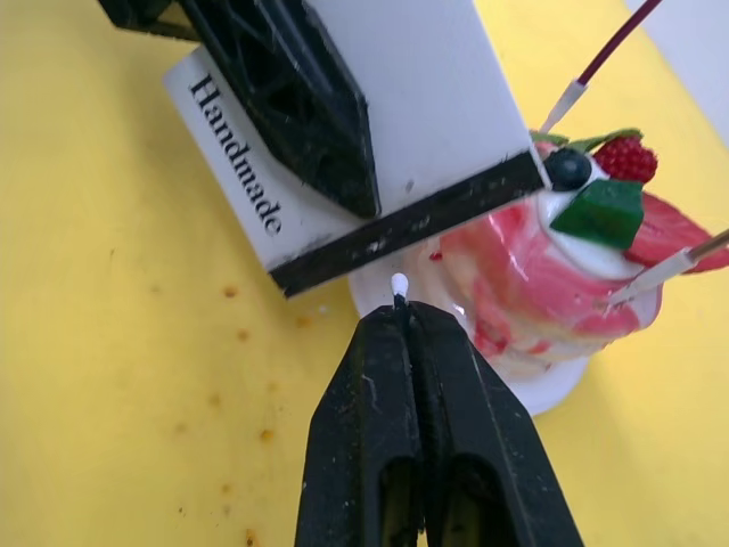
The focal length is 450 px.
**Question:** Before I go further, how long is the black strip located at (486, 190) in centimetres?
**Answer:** 7.7

